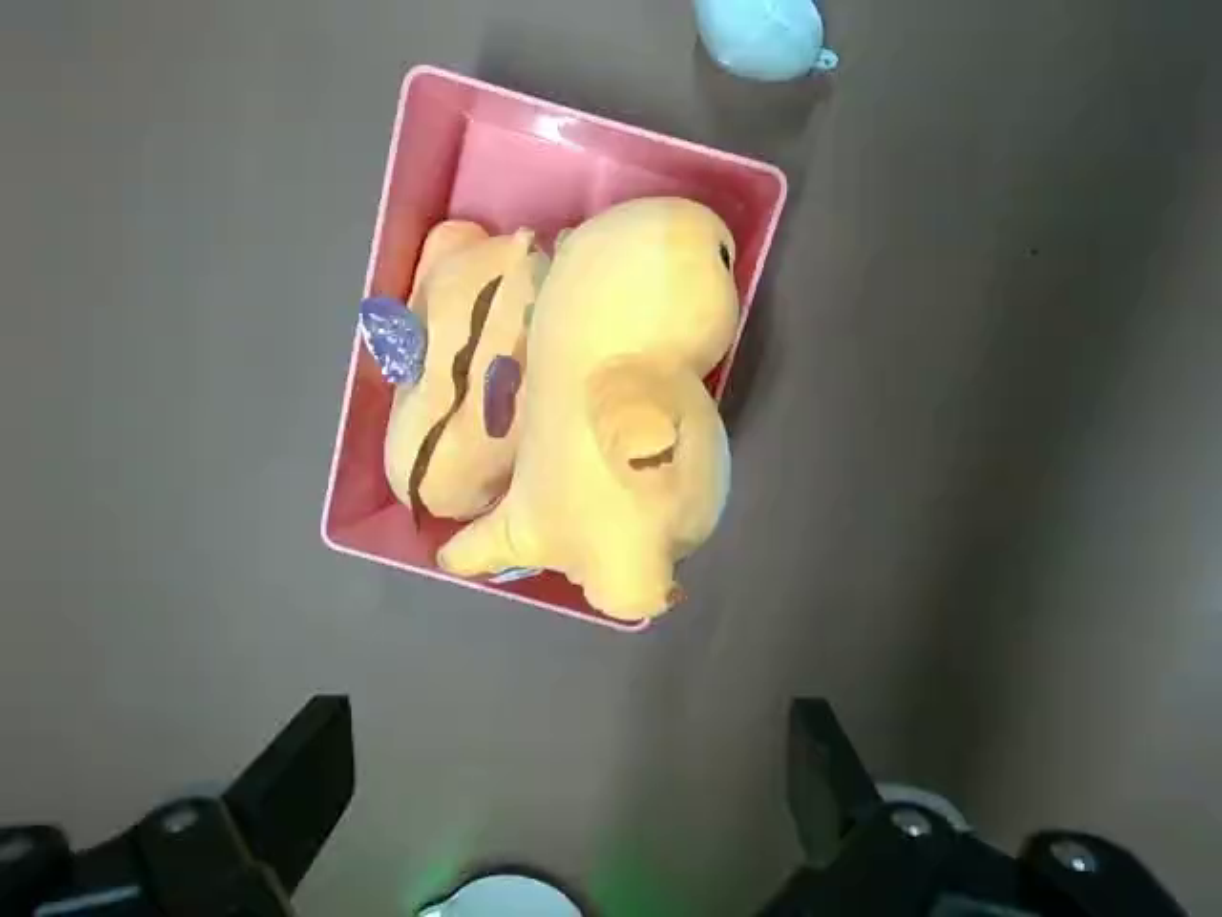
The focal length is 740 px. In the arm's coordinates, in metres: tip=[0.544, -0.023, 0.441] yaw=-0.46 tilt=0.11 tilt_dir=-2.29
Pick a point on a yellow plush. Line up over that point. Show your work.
Yellow plush: at (621, 472)
Going straight down, the gripper lands at: (617, 467)
Error right in the picture ≈ 0.002 m
Error up in the picture ≈ -0.004 m
Picture right, in the arm's axes = (cos(yaw), sin(yaw)) = (cos(-0.46), sin(-0.46)) = (0.896, -0.444)
Picture up, in the arm's axes = (-sin(yaw), cos(yaw)) = (0.444, 0.896)
Move = error right × picture right + error up × picture up = 0.002 × (0.896, -0.444) + (-0.004) × (0.444, 0.896) = (0.000, -0.004) m
Target = tip + move = (0.544, -0.023) + (0.000, -0.004) = (0.544, -0.027) m
Distance to move = √(0.000² + (-0.004)²) = 0.004 m
Lined up before the move (within 0.02 m)? 0.004 < 0.02, so yes
